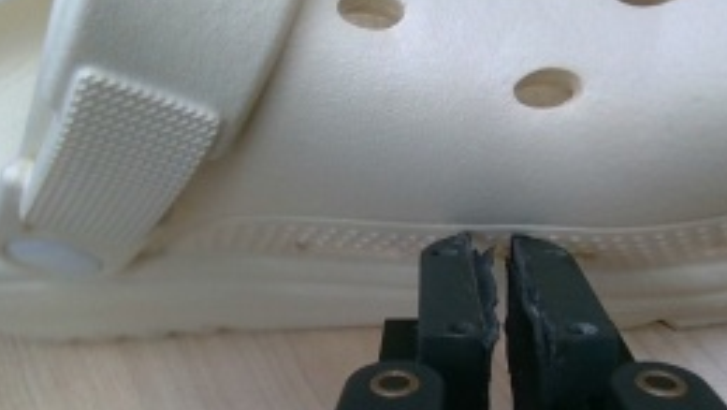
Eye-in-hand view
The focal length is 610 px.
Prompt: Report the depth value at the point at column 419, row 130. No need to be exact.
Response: 9 cm.

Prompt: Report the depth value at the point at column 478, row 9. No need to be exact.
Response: 10 cm.

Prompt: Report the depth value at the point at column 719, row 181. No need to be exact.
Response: 10 cm.

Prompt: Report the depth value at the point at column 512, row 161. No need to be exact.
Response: 9 cm.

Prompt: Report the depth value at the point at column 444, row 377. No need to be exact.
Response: 7 cm.

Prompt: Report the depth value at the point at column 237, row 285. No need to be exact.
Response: 14 cm.

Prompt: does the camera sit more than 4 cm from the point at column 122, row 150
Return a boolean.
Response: True

